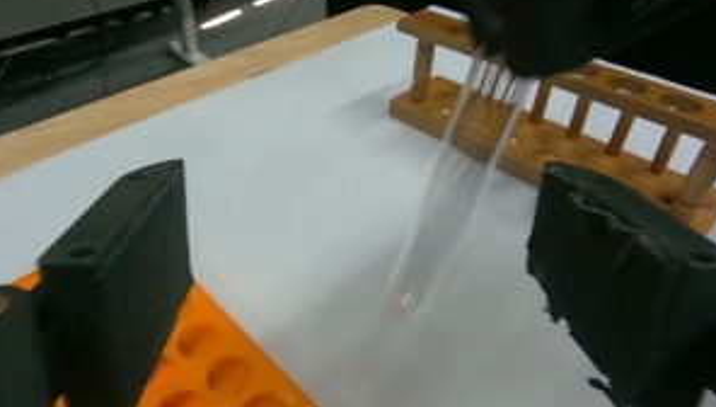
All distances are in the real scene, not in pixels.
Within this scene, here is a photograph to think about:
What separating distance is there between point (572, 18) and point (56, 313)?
99mm

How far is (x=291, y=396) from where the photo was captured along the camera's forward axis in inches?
8.02

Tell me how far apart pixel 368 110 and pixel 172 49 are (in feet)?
5.53

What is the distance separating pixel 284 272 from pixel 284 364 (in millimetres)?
62

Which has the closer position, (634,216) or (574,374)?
(634,216)

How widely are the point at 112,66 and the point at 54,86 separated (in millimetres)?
215

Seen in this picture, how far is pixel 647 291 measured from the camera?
0.246ft

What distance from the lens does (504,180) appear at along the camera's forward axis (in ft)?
1.29

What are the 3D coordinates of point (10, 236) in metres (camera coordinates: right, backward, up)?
(-0.227, -0.325, -0.022)

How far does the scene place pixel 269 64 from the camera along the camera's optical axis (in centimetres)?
56.8

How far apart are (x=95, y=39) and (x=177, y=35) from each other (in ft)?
1.08

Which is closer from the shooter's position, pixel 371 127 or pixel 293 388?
pixel 293 388

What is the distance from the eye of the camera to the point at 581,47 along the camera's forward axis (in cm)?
10.3

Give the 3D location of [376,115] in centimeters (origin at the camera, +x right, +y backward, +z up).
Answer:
(1.5, -45.8, 7.7)

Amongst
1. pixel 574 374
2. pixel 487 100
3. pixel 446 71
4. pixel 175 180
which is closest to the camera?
pixel 175 180

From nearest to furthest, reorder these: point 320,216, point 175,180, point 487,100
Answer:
point 175,180 → point 487,100 → point 320,216

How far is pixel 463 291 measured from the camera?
31.2 cm

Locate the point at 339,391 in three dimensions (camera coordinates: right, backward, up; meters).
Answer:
(-0.010, -0.260, -0.091)

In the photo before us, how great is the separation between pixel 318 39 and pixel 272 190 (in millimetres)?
308

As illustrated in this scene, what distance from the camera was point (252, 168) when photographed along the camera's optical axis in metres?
0.39

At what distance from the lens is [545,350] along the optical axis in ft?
0.94

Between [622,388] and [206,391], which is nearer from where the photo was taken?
[622,388]

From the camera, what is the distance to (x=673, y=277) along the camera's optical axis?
7.1cm
